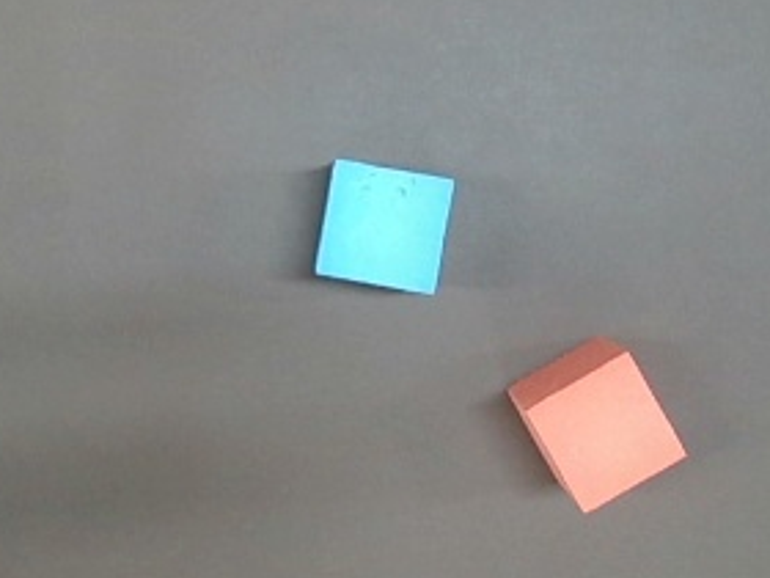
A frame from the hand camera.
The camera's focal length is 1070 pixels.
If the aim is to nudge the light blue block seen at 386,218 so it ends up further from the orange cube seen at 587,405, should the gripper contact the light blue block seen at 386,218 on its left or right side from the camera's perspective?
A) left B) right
B) right

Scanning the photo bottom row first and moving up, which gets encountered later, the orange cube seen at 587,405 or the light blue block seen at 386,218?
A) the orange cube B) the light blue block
B) the light blue block

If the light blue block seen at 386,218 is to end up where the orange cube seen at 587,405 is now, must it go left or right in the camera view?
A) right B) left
A) right

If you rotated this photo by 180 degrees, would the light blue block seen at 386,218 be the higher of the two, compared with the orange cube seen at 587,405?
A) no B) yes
A) no

